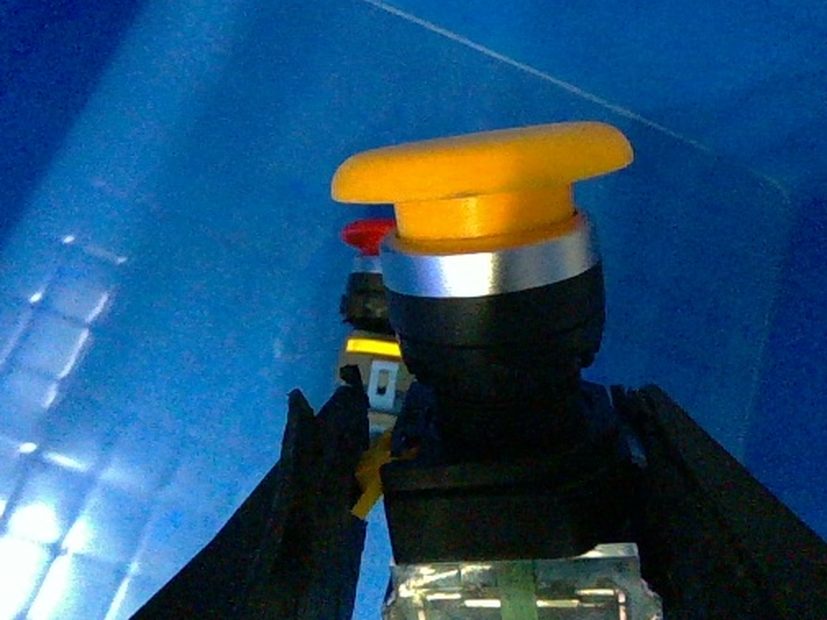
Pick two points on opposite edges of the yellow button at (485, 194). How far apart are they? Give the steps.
True size: about 1.2 cm
Endpoints: (477, 135), (491, 236)
Apparent size = sqrt((491 - 477)^2 + (236 - 135)^2) = 102 px
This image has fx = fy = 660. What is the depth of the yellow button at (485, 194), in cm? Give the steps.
Depth = focal length * true size / apparent size = 660 * 1.2 / 102 = 7.8 cm
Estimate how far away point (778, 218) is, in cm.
29.2
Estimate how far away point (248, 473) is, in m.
0.220
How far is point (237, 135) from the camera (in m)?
0.254
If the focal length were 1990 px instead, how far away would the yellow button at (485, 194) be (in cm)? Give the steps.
Depth = focal length * true size / apparent size = 1990 * 1.2 / 102 = 23.4 cm
